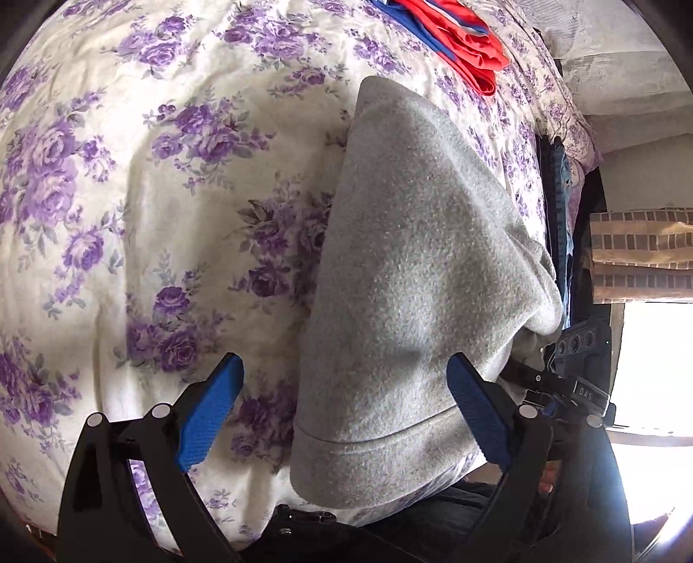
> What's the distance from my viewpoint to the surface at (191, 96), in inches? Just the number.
3.7
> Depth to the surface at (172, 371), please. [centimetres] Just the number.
9.9
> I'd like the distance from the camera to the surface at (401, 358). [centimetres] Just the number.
10.4
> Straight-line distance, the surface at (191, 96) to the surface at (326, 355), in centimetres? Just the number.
14.5
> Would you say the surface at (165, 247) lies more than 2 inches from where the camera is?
Yep.
